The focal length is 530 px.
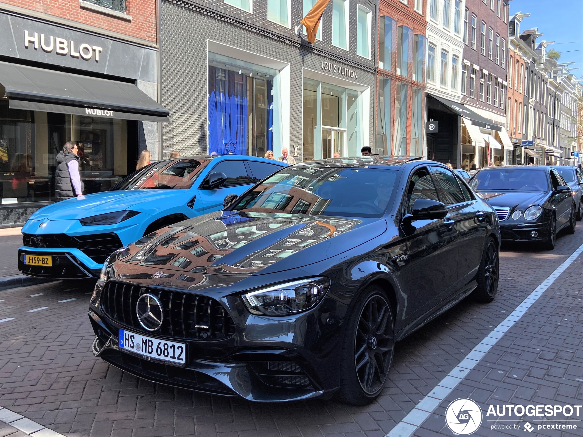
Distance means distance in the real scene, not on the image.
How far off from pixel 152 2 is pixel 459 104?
2457 cm

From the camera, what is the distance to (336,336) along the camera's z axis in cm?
294

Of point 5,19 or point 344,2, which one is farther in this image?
point 344,2

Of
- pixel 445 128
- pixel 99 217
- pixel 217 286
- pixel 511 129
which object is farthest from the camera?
pixel 511 129

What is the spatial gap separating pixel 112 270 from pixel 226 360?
1102 mm

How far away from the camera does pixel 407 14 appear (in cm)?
2677

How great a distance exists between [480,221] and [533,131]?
194 feet

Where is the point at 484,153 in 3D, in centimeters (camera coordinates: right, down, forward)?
(1487, -500, 4044)

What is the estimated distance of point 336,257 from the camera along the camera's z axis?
315cm

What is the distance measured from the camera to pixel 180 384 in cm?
291

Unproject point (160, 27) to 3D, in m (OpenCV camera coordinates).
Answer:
(-3.43, -4.99, 13.75)

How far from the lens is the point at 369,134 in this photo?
2408 centimetres

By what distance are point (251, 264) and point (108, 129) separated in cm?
1162

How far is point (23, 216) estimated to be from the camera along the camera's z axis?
11.8 m

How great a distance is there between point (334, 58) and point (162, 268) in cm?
1926

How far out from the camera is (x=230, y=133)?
16.3 m

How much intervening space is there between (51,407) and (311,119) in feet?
59.1

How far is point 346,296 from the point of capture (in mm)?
3027

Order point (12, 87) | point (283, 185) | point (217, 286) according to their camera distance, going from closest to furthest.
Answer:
point (217, 286) → point (283, 185) → point (12, 87)

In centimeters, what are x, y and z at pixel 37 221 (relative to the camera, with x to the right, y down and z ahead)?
(-299, 3, 617)

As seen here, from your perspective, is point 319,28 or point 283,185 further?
point 319,28

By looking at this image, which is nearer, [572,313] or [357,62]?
[572,313]

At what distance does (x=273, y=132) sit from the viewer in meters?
18.5
